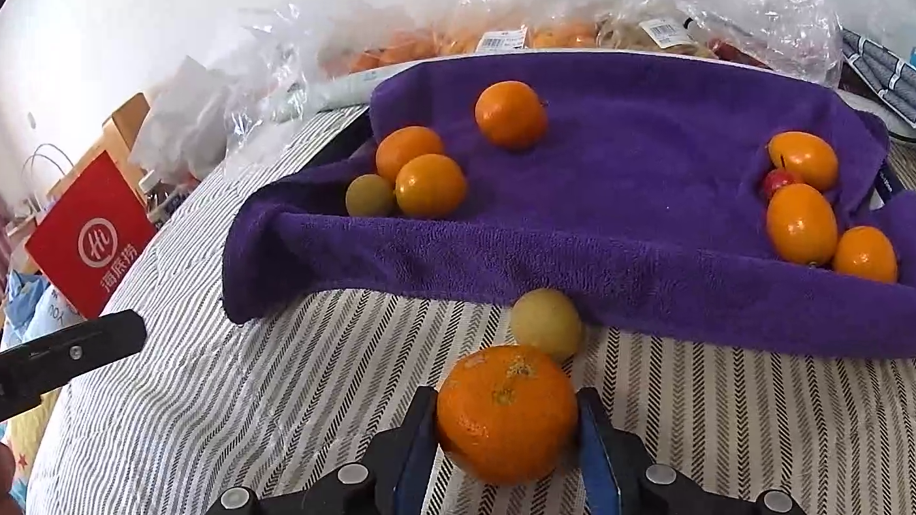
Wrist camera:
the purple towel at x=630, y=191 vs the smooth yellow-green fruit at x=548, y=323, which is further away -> the purple towel
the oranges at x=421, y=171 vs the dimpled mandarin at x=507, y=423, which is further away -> the oranges
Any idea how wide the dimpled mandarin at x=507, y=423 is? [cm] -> about 3.8 cm
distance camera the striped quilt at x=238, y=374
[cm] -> about 15.9 cm
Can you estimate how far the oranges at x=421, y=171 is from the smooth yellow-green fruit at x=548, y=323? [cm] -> about 10.0 cm
